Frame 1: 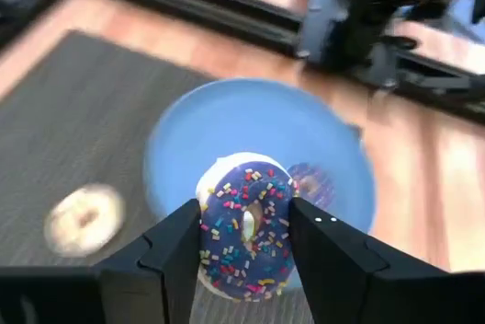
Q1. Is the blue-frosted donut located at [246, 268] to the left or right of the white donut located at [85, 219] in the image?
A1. Right.

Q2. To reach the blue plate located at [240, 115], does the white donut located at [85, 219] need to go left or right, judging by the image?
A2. Right.

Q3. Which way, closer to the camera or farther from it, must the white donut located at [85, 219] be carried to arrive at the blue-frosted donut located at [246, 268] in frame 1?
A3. Closer.

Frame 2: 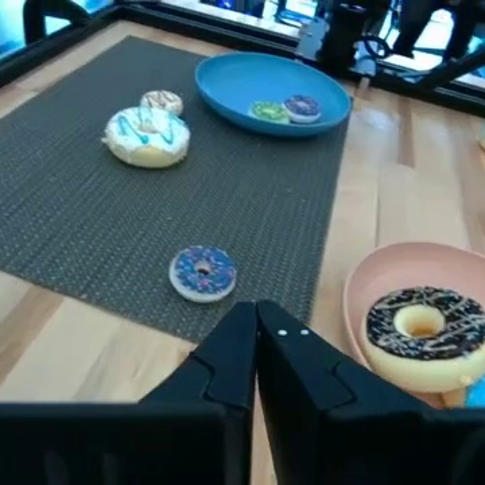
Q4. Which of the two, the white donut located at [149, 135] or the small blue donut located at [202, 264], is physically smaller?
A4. The small blue donut.

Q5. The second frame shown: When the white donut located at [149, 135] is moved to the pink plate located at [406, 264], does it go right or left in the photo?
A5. Right.

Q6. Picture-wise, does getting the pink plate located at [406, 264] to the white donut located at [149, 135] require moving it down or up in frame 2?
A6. Up.

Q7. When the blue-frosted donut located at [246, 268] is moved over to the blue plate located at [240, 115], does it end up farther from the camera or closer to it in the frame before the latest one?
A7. Farther.

